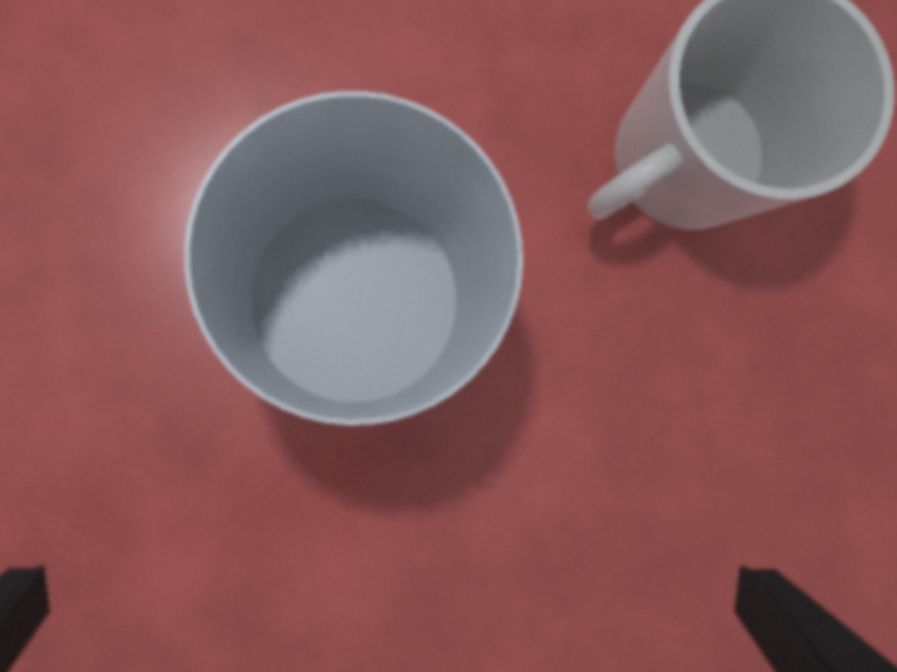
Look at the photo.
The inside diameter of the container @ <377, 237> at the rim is 10.3 cm.
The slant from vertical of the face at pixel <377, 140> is 2°.
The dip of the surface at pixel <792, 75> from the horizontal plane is 85°.
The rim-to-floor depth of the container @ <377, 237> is 10.6 cm.
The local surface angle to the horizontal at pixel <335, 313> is 0°.
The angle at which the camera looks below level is 82°.
